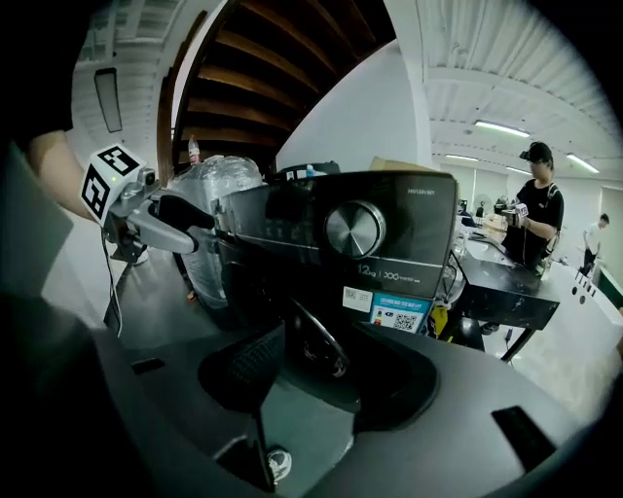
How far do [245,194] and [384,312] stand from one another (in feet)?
1.015

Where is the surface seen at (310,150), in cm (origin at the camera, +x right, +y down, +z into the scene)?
(-4.2, -115.7, 152.1)

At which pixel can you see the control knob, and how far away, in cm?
(353, 227), 14.9 cm

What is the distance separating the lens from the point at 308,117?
1.370 meters

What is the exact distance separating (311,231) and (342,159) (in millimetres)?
1539

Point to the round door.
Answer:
(316, 349)

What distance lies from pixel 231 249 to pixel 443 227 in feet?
1.437

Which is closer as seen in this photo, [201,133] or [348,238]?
[348,238]

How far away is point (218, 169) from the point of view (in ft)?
2.117

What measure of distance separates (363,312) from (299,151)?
192.3 centimetres

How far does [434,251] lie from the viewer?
0.422 ft

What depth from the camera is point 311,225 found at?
19.5 centimetres

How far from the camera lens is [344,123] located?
4.031 feet

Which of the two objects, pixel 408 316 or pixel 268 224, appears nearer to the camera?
pixel 408 316

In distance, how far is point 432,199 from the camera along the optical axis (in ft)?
0.384

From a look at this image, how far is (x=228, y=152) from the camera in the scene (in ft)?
4.531

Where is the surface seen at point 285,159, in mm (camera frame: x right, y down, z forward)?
(-366, -1191, 1736)

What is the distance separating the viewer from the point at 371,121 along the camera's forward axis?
110.8 cm
